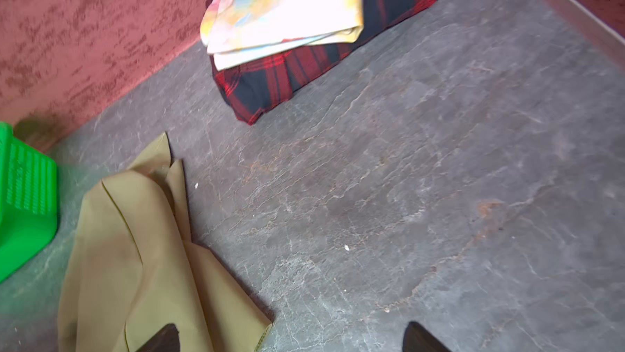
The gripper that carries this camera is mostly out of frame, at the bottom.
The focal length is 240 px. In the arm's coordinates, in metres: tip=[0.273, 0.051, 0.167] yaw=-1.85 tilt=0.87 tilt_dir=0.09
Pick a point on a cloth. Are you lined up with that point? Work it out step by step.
Cloth: at (142, 279)
Where the gripper would land if it went straight down: (348, 308)
Error right in the picture ~ -0.218 m
Error up in the picture ~ 0.028 m
Picture right, in the arm's axes = (cos(yaw), sin(yaw)) = (cos(-1.85), sin(-1.85)) = (-0.276, -0.961)
Picture up, in the arm's axes = (-sin(yaw), cos(yaw)) = (0.961, -0.276)
Move = error right * picture right + error up * picture up = -0.218 * (-0.276, -0.961) + 0.028 * (0.961, -0.276) = (0.087, 0.202) m
New position = tip + move = (0.273, 0.051) + (0.087, 0.202) = (0.360, 0.253) m
Distance to move = sqrt(0.087**2 + 0.202**2) = 0.220 m
Lined up (within 0.02 m)? 0.220 >= 0.02, so no
